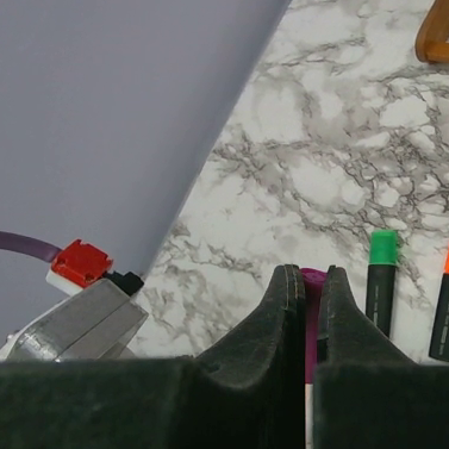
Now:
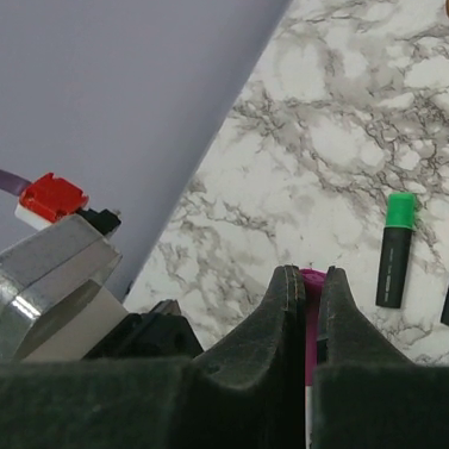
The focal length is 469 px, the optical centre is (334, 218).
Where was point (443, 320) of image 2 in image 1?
[431, 355]
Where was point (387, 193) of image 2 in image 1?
[369, 230]
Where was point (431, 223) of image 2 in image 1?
[414, 258]
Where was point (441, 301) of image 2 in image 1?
[428, 336]
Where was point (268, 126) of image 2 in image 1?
[249, 168]
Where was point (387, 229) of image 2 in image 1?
[372, 266]
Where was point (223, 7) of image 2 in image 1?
[200, 54]
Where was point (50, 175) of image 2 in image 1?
moved
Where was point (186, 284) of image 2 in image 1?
[173, 329]
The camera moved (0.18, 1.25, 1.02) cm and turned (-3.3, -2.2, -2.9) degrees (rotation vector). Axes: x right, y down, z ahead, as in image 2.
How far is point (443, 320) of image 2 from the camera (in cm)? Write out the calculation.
In image 1: (431, 355)
Lens distortion: small
With the camera's turn undone = (431, 355) rotated by (3.3, 2.2, 2.9) degrees = (442, 332)
Parallax in y = 332 - 320 = 12 px
Pixels from centre = 332 - 218 = 114 px
Depth = (focal length · move down - pixels from centre · move ahead) / parallax = (469 · 1.25 - 114 · 1.02) / 12 = (586.25 - 116.28) / 12 = 469.97 / 12 = 39.2 cm
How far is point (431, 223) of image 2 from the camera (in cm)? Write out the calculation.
In image 1: (414, 258)
Lens distortion: small
With the camera's turn undone = (414, 258) rotated by (3.3, 2.2, 2.9) degrees = (431, 236)
Parallax in y = 236 - 223 = 13 px
Pixels from centre = 236 - 218 = 18 px
Depth = (focal length · move down - pixels from centre · move ahead) / parallax = (469 · 1.25 - 18 · 1.02) / 13 = (586.25 - 18.36) / 13 = 567.89 / 13 = 43.7 cm
